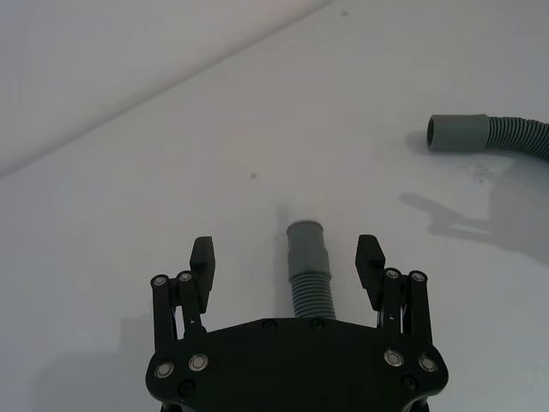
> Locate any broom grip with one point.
not in view
> For this image, determine the depth of the point at <461, 69>. Write numbers in words.
thirty-six centimetres
> I'm trying to figure out if the point at <37, 376> or the wider plain sleeve seen at <455, 134> is closer to the camera. Which?
the point at <37, 376>
> How much distance separates the camera from the point at <308, 41>? Write numbers in words.
forty-one centimetres
